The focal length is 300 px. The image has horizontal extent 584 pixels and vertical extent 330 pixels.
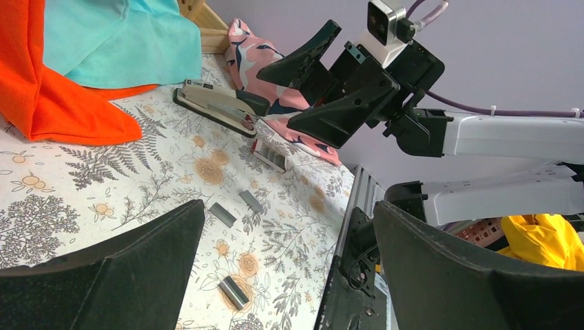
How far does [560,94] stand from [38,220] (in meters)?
0.906

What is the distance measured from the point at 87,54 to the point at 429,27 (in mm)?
645

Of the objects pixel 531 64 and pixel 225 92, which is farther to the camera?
pixel 531 64

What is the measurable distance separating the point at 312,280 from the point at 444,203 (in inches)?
9.15

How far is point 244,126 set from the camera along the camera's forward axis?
1.752 feet

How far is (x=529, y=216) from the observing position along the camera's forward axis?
0.689 m

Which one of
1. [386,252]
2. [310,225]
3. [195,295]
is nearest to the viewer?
[386,252]

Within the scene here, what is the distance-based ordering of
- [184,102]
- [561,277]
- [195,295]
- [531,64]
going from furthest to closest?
[531,64], [184,102], [195,295], [561,277]

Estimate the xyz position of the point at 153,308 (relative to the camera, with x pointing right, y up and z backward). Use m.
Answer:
(-0.046, -0.046, -0.096)

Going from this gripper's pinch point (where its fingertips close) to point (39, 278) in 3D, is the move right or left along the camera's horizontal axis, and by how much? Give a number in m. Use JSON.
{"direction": "left", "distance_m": 0.044}

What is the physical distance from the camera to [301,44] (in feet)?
2.420

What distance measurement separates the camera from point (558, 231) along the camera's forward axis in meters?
0.639

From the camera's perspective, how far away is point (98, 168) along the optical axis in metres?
0.309

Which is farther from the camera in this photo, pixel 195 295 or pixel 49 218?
pixel 195 295

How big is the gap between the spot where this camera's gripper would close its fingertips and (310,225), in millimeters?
360

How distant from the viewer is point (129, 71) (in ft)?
1.328

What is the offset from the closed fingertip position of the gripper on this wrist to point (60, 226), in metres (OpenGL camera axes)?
(-0.198, -0.032, -0.103)

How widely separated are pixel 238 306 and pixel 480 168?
27.72 inches

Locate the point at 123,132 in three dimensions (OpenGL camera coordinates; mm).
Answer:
(-200, 42, -347)

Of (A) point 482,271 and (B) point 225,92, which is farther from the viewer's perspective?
(B) point 225,92

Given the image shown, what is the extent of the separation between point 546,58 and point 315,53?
1.830 feet

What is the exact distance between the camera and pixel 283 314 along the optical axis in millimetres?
349

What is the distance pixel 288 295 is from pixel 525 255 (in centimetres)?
56.4

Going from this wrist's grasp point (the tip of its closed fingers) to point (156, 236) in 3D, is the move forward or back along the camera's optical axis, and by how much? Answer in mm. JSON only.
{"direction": "back", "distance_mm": 52}

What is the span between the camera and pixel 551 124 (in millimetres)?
369

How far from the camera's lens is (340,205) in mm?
612

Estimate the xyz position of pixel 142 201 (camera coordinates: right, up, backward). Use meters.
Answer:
(-0.163, -0.036, -0.319)
